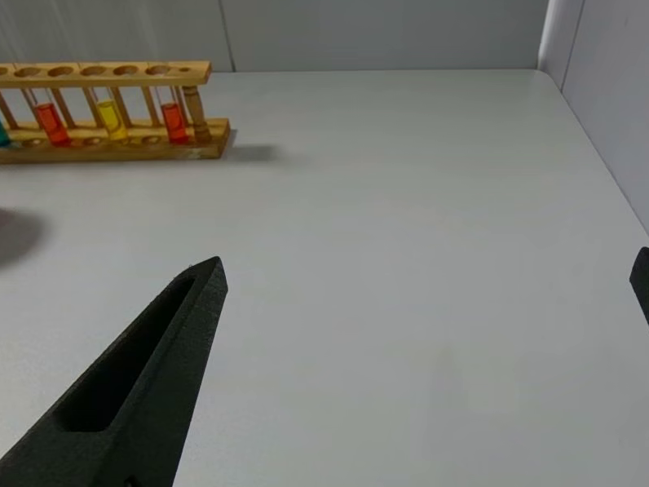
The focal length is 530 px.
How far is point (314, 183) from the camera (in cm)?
51.4
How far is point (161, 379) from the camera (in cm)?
9.0
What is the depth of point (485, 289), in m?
0.414
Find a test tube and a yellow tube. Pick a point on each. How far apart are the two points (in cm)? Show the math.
Test tube: at (52, 132), depth: about 52.1 cm
Yellow tube: at (107, 106), depth: about 51.2 cm
Offset in the image plane: about 6.3 cm
Depth offset = 52.1 - 51.2 = 0.9 cm
Total distance = sqrt(offset in the image plane^2 + depth offset^2) = sqrt(6.3^2 + 0.9^2) = 6.4 cm
